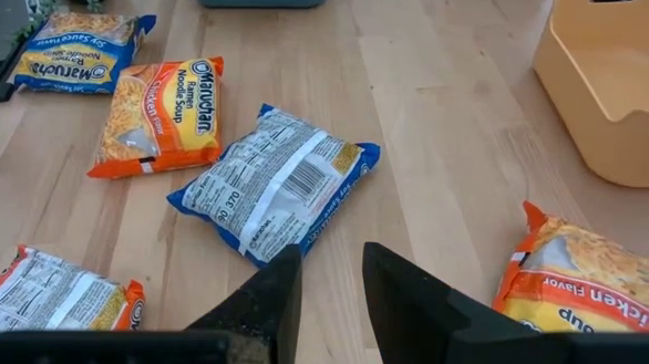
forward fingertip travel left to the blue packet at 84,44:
33.0 centimeters.
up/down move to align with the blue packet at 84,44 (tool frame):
Up: 7.4 centimeters.
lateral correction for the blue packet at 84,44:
Left.
